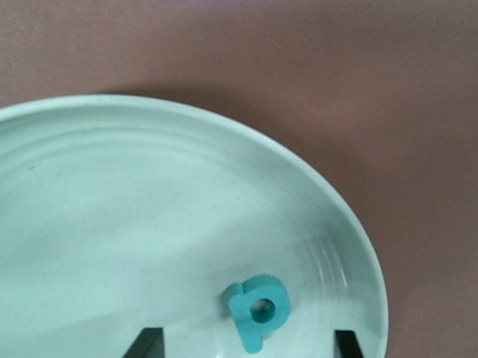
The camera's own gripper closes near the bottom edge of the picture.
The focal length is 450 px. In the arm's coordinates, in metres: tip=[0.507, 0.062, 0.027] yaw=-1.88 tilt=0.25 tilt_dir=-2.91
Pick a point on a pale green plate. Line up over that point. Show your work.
Pale green plate: at (78, 221)
Going straight down, the gripper lands at: (246, 318)
Error right in the picture ≈ -0.060 m
Error up in the picture ≈ 0.045 m
Picture right, in the arm's axes = (cos(yaw), sin(yaw)) = (cos(-1.88), sin(-1.88)) = (-0.304, -0.953)
Picture up, in the arm's axes = (-sin(yaw), cos(yaw)) = (0.953, -0.304)
Move = error right * picture right + error up * picture up = -0.060 * (-0.304, -0.953) + 0.045 * (0.953, -0.304) = (0.061, 0.043) m
Target = tip + move = (0.507, 0.062) + (0.061, 0.043) = (0.568, 0.105) m
Length of the move = sqrt(0.061^2 + 0.043^2) = 0.075 m
Lined up already (within 0.02 m)? 0.075 >= 0.02, so no
